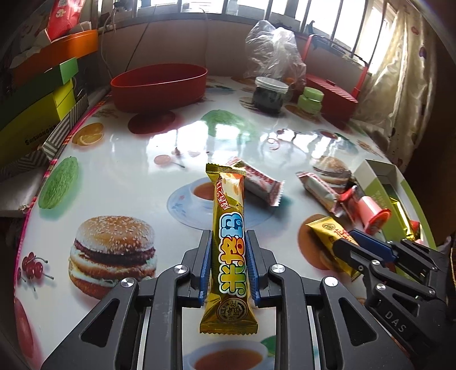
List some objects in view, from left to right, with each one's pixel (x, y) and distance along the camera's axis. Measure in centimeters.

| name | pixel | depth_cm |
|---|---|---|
| red plastic basin | [157, 88] | 23.8 |
| dark jar with lid | [269, 94] | 30.7 |
| red white candy bar | [269, 189] | 17.4 |
| clear plastic bag | [272, 52] | 31.5 |
| small green jar | [310, 102] | 33.8 |
| red basket | [337, 104] | 36.9 |

